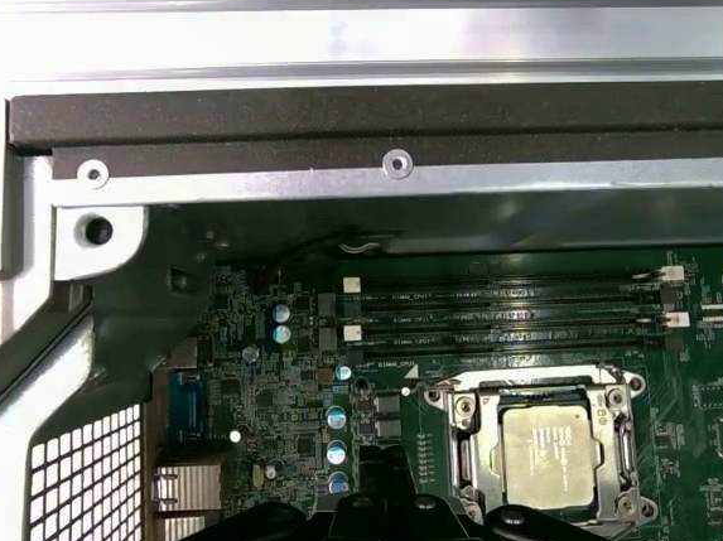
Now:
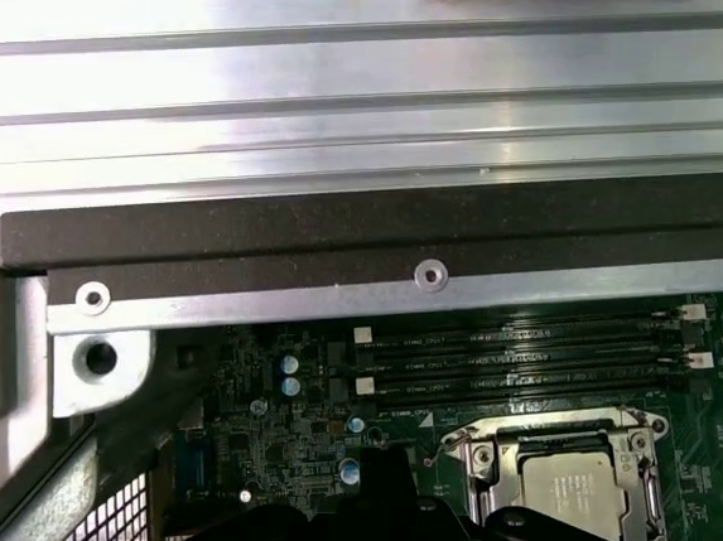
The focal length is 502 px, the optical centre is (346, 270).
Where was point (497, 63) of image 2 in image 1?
[493, 34]
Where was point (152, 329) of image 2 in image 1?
[145, 205]
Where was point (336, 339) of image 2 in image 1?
[326, 290]
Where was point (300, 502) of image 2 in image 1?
[288, 446]
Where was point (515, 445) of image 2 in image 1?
[496, 397]
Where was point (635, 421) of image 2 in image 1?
[613, 379]
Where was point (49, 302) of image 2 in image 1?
[54, 177]
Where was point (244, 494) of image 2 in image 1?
[234, 435]
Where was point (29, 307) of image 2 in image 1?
[36, 183]
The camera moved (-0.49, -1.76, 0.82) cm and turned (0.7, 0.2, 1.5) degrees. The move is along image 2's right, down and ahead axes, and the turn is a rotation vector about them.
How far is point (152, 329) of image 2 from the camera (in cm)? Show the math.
In image 1: (145, 205)
Lens distortion: small
Corrected for the turn = (145, 205) rotated by (-0.7, -0.2, -1.5) degrees = (142, 216)
Shift in y = 216 - 329 = -113 px
Pixels from centre = 216 - 270 = -54 px
Depth = (focal length * move down - pixels from centre * move ahead) / shift = (502 * (-1.76) - (-54) * 0.82) / (-113) = (-883.52 - (-44.28)) / (-113) = -839.24 / (-113) = 7.4 cm
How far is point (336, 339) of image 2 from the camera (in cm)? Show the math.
In image 1: (326, 290)
Lens distortion: small
Corrected for the turn = (326, 290) rotated by (-0.7, -0.2, -1.5) degrees = (325, 297)
Shift in y = 297 - 339 = -42 px
Pixels from centre = 297 - 270 = 27 px
Depth = (focal length * move down - pixels from centre * move ahead) / shift = (502 * (-1.76) - 27 * 0.82) / (-42) = (-883.52 - 22.14) / (-42) = -905.66 / (-42) = 21.6 cm
